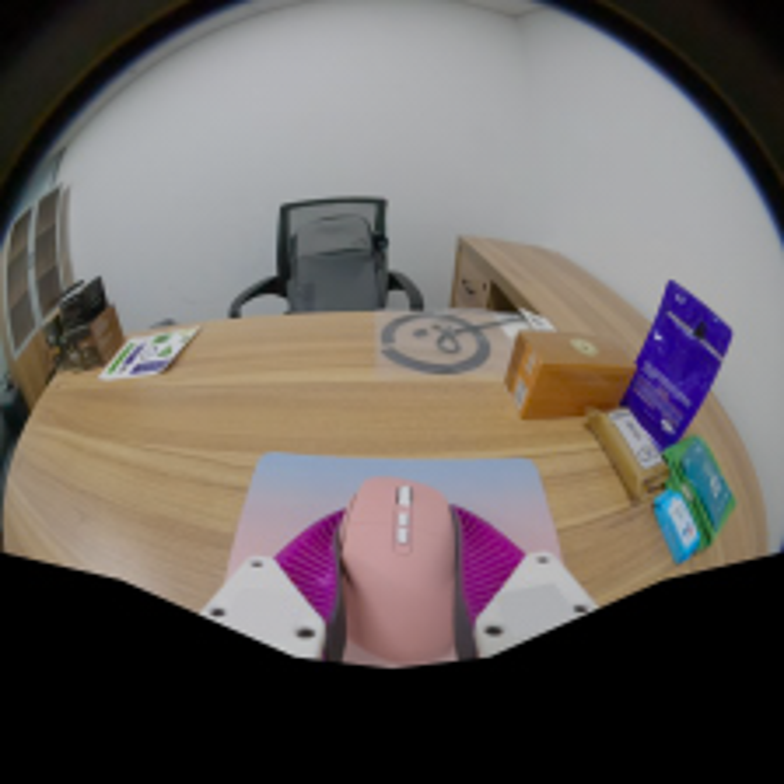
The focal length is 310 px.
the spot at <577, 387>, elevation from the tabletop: 0.05 metres
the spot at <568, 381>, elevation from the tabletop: 0.06 metres
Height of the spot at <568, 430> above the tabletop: 0.00 metres
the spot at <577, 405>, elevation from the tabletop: 0.02 metres
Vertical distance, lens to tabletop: 0.24 metres
